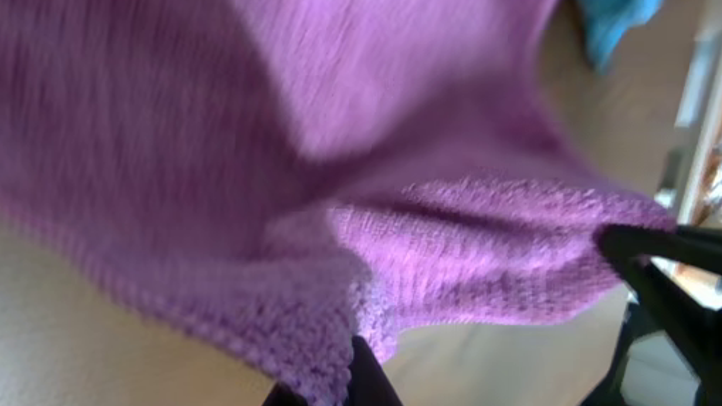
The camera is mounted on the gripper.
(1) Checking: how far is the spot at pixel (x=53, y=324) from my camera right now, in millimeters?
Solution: approximately 151 mm
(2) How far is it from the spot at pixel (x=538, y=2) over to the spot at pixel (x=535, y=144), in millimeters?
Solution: approximately 100 mm
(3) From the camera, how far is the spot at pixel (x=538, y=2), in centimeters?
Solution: approximately 28.8 cm
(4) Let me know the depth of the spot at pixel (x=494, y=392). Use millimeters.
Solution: approximately 478 mm
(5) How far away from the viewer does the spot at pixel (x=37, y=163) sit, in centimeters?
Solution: approximately 13.1 cm
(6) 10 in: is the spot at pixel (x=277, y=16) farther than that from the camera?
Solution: no
